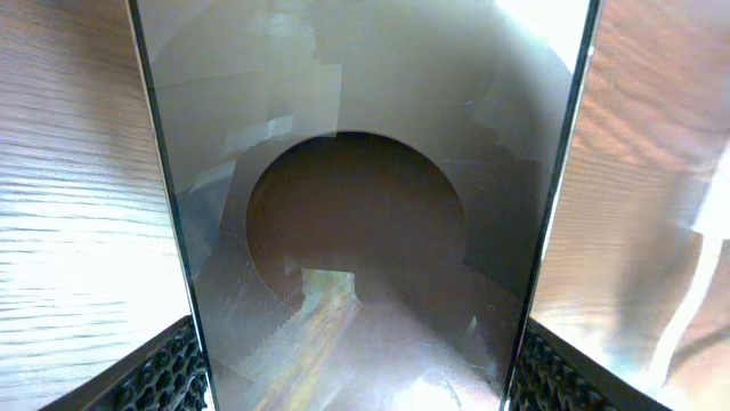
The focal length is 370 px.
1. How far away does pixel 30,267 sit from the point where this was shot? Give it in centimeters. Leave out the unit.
13.8
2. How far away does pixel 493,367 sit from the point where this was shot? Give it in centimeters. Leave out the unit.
8.9
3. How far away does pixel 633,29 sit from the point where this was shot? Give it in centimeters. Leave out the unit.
29.5
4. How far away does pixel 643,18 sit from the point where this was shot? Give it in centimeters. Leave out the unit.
29.7
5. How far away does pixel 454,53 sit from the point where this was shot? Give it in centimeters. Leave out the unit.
6.7
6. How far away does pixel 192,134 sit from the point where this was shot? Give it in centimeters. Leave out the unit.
7.2
